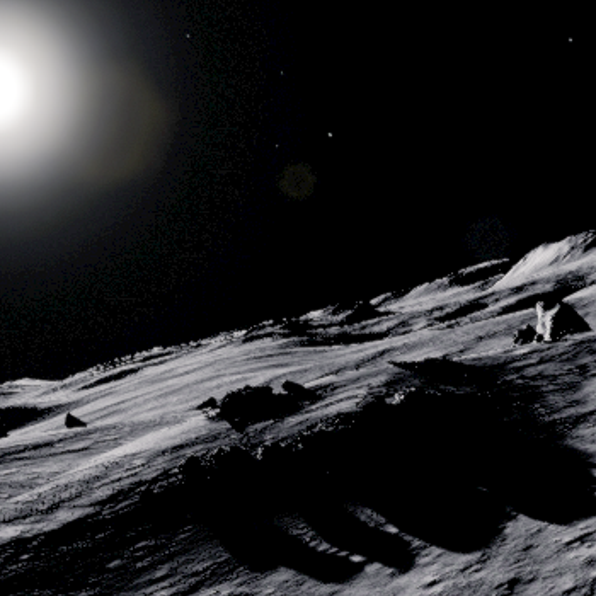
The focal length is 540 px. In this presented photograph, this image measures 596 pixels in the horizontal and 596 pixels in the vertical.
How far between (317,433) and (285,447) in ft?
4.15

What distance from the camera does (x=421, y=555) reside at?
13.9m

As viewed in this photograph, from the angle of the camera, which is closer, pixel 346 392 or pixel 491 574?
pixel 491 574

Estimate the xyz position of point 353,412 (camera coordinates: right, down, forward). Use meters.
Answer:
(2.62, 4.69, 24.33)

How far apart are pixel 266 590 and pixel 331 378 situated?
1961 cm

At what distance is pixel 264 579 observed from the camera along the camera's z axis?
50.0 ft

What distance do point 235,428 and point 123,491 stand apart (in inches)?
208

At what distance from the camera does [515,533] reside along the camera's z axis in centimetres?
1354

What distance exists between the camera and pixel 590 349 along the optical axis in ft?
95.3

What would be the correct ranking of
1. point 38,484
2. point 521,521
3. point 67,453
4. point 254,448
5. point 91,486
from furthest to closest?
point 67,453 → point 38,484 → point 91,486 → point 254,448 → point 521,521

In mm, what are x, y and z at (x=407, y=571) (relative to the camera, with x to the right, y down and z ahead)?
(2688, 6104, 13474)

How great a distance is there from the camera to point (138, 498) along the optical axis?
2281cm

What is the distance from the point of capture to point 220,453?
22.5m

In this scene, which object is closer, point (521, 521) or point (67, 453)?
point (521, 521)

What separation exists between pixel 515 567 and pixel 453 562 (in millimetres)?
1504

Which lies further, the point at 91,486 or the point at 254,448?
the point at 91,486

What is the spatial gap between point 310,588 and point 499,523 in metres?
4.83

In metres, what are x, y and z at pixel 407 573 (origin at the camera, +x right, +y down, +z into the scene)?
(2.67, 6.11, 13.40)

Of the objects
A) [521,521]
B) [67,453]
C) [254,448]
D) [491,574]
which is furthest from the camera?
[67,453]

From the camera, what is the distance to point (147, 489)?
75.3ft

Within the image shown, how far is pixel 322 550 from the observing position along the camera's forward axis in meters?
15.8

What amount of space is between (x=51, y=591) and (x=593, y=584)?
46.9 feet

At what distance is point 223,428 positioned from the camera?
2817 cm
